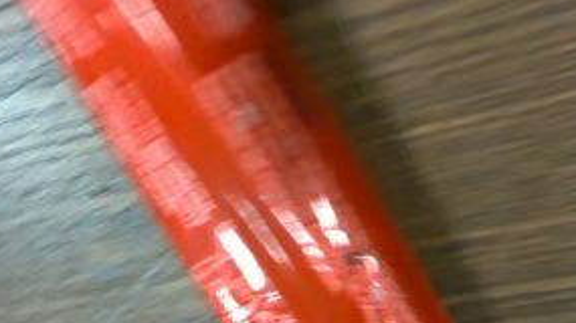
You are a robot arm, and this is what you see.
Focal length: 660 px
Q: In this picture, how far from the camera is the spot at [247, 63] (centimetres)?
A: 8.1
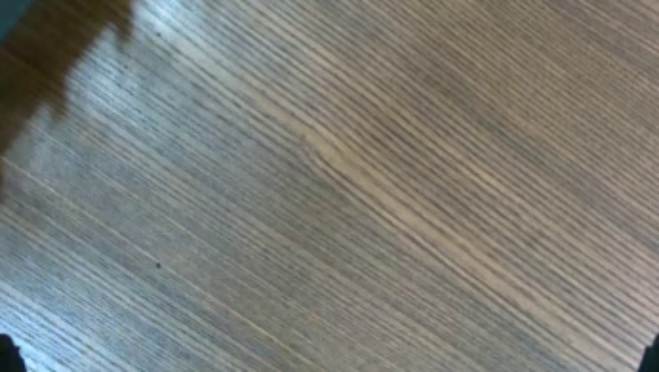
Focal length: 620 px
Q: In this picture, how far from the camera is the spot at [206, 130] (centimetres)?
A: 22.2
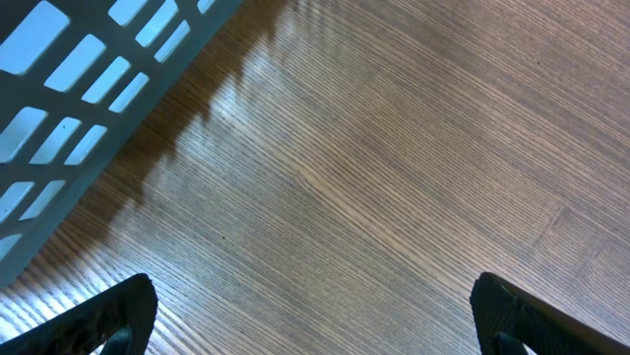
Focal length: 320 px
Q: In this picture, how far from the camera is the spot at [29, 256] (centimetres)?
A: 21.1
